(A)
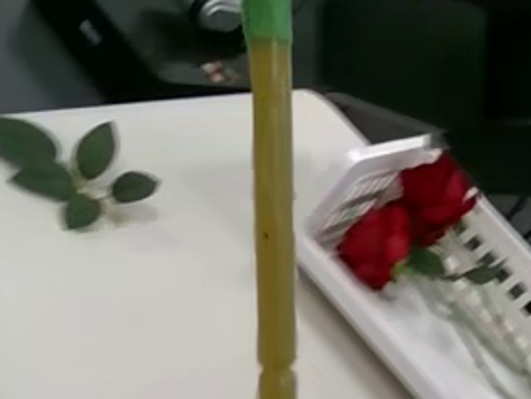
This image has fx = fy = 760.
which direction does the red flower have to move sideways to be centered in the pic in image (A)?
left

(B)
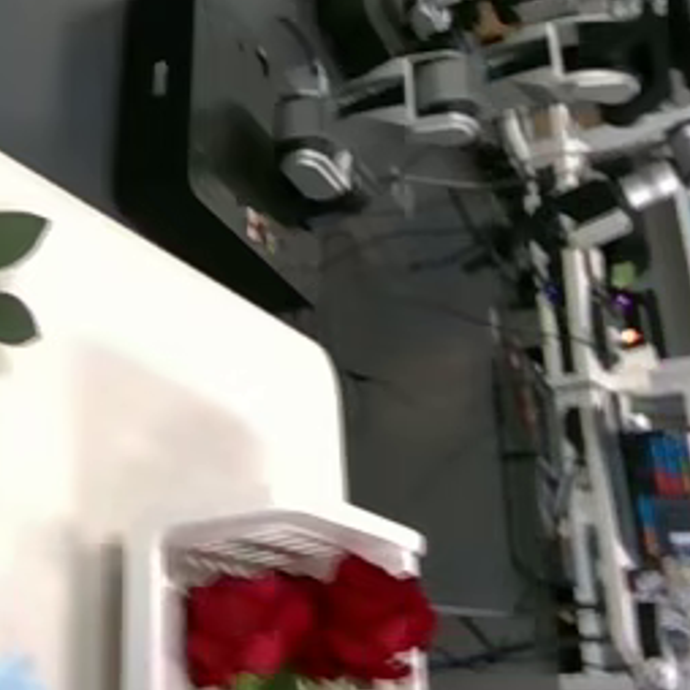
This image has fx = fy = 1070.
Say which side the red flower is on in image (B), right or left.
left

